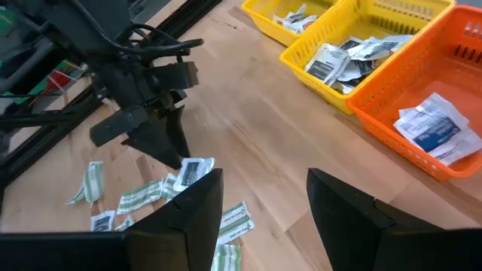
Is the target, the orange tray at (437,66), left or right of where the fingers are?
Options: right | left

right

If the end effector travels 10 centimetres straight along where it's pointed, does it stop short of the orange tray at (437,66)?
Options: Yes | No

Yes

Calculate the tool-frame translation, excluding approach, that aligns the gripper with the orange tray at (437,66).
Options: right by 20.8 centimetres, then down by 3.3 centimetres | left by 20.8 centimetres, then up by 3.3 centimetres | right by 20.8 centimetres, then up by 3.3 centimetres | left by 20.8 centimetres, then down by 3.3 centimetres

right by 20.8 centimetres, then up by 3.3 centimetres

